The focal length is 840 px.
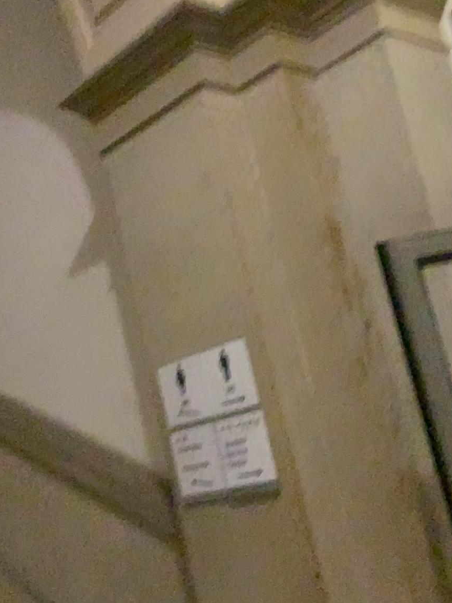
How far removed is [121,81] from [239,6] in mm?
483

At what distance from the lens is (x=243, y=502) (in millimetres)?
2532

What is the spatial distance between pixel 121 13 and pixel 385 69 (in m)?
0.95

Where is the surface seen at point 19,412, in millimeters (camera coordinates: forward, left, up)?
(3771, 933, -498)

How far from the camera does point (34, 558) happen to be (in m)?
3.72

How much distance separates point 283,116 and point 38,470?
6.64ft

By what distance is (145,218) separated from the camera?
2.78m

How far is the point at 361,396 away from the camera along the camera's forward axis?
2415 millimetres

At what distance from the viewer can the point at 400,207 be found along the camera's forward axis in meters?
2.49

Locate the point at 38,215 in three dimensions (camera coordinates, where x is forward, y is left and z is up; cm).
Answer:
(384, 86, 40)

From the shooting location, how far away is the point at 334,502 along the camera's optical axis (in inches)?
94.9

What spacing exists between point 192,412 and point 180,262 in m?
0.48

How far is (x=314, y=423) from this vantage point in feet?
7.97

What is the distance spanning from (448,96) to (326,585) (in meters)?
1.47

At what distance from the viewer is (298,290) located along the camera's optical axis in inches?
97.8

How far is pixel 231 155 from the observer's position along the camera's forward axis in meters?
2.52

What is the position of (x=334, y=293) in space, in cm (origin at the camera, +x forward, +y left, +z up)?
(246, -32, 2)
